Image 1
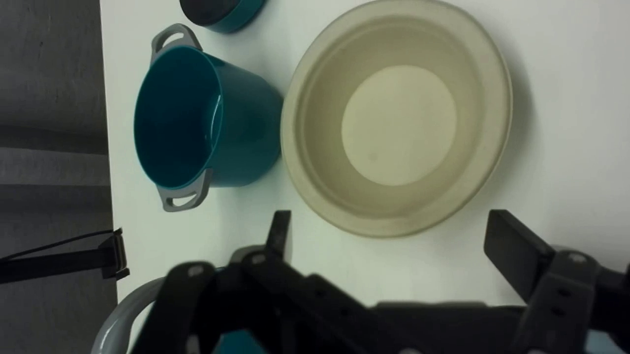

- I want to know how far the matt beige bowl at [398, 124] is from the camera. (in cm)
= 26.3
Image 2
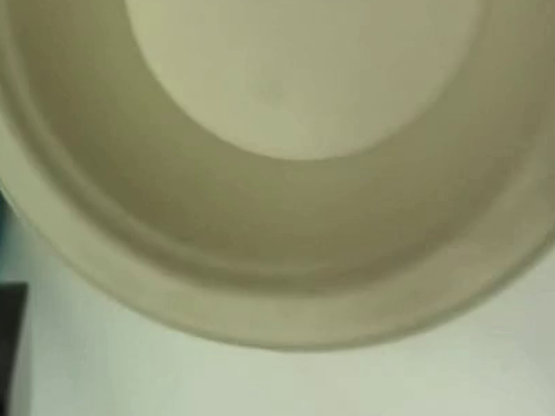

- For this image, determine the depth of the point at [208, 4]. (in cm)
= 24.6
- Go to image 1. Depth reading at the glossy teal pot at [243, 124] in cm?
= 27.7
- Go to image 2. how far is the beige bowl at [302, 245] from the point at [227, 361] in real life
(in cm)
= 6.2
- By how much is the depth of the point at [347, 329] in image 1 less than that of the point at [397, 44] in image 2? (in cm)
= 15.2
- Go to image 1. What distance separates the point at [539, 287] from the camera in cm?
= 9.4
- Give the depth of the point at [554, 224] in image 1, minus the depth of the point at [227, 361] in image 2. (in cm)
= -6.5
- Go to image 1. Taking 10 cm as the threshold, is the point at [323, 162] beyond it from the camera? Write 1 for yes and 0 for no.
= 1
